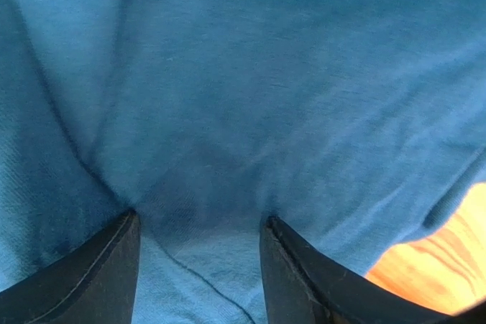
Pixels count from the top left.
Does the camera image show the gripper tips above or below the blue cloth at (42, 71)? below
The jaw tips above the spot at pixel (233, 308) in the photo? yes
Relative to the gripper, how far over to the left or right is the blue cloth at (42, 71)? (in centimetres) 4.2 left
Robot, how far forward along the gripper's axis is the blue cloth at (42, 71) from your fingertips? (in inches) 0.7
